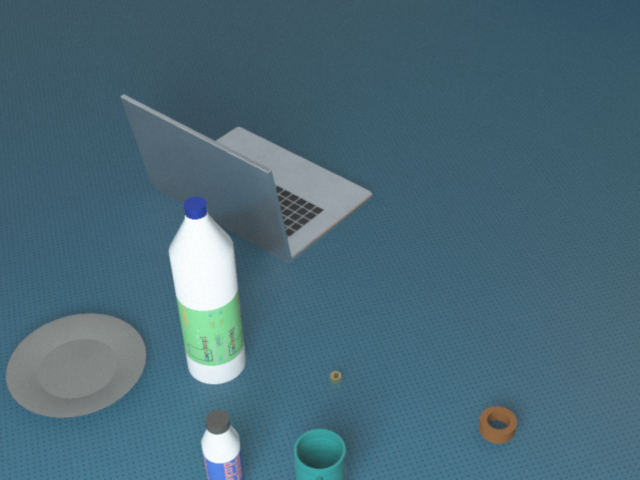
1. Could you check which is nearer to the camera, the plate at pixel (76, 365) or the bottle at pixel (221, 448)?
The bottle
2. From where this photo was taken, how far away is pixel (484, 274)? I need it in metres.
1.67 m
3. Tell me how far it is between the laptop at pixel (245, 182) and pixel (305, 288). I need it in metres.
0.20 m
